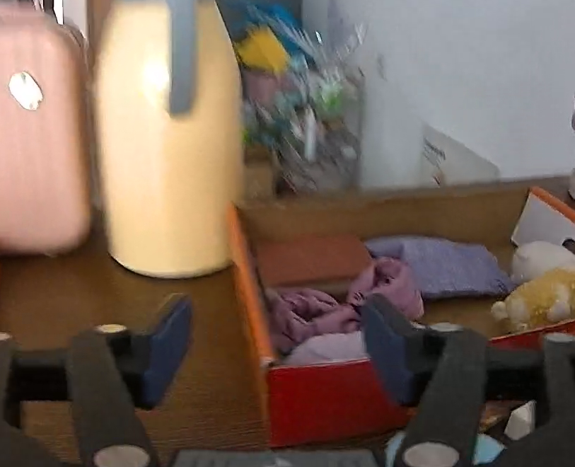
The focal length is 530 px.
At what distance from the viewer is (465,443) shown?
65 millimetres

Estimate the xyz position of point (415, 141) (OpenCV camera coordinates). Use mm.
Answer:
(435, -304, 1740)

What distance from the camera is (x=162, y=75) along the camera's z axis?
0.41 metres

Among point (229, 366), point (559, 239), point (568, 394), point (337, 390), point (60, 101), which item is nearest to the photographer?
point (568, 394)

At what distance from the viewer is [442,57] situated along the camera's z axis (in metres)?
1.50

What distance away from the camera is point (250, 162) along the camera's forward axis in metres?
2.33

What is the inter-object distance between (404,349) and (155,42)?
1.226ft

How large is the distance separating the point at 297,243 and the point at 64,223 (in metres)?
0.23

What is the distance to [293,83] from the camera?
90.26 inches

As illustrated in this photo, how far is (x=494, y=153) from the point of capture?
1.30 metres

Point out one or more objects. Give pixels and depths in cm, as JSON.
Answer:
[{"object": "yellow-and-white plush toy", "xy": [555, 289], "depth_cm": 38.0}]

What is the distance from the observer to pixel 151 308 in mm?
448

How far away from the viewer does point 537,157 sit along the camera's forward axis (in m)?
1.13

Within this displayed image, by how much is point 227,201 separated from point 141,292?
117 mm

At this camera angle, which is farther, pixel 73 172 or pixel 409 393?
pixel 73 172

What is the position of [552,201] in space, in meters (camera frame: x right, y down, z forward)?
(0.274, -0.027, 0.499)

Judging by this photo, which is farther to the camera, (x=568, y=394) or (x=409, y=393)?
(x=409, y=393)

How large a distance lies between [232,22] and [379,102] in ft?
4.02
